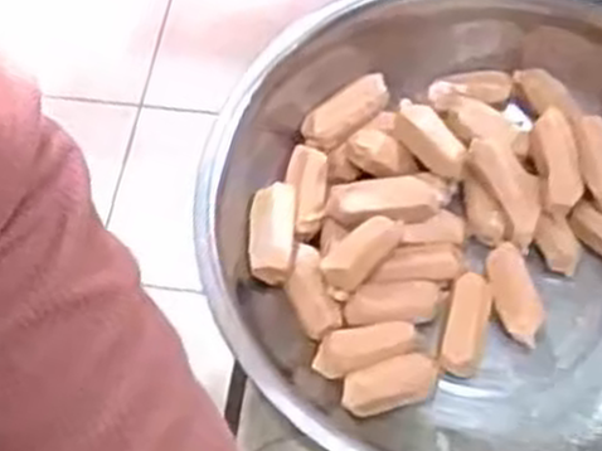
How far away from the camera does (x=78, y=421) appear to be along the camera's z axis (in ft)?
1.00

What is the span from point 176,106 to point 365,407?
122.7 centimetres

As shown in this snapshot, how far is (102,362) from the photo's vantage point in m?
0.30

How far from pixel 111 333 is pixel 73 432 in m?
0.03

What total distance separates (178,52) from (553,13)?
3.944 ft

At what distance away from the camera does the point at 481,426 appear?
0.47m

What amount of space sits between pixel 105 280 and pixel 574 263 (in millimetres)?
264

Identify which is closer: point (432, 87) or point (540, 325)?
point (540, 325)

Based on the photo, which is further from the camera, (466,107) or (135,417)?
(466,107)

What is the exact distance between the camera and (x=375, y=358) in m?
0.47

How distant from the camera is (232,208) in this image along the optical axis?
515mm

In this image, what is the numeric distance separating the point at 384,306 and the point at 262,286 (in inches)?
2.33

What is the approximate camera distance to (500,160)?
486 millimetres

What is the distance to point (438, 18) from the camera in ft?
1.84

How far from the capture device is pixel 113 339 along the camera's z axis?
30.7 cm

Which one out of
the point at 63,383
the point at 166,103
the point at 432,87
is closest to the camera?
the point at 63,383

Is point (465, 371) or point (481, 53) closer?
point (465, 371)

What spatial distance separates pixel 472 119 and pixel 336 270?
111mm

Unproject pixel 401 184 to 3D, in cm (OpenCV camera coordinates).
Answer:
(5.0, -2.0, 49.8)

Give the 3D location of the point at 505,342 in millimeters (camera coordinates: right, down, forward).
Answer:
(100, 57, 490)

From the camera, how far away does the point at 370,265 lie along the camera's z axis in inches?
18.70

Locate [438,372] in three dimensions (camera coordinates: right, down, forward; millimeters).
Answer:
(65, 69, 471)

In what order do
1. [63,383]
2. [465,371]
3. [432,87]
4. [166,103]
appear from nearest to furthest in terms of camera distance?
[63,383] → [465,371] → [432,87] → [166,103]
